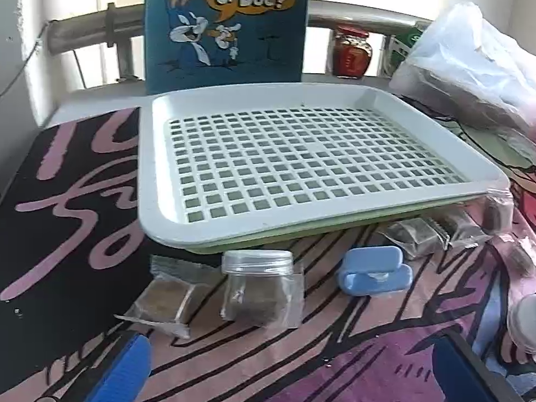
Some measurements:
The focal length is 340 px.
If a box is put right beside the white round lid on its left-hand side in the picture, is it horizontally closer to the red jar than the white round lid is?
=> Yes
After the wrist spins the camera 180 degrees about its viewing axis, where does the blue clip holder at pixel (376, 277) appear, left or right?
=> Left
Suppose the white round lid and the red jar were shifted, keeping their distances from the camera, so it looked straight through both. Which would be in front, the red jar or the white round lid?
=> The white round lid
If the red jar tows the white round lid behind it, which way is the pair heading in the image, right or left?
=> Left
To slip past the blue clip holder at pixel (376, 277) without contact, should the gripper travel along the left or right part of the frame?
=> Left
